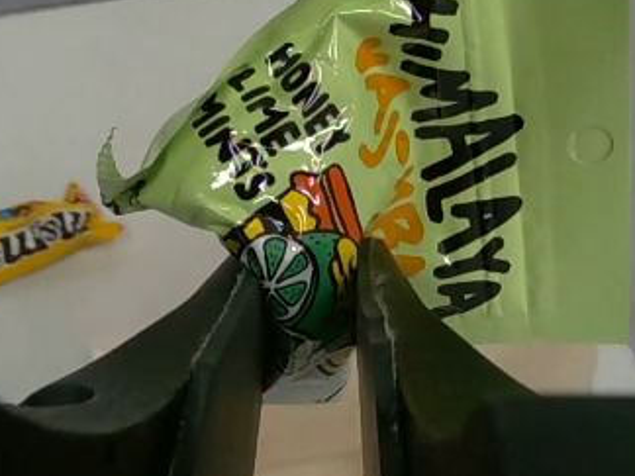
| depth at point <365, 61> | 14.6 cm. |
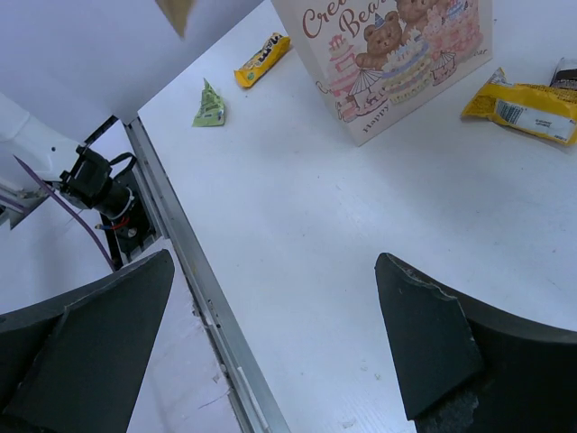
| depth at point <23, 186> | 83.2 cm. |
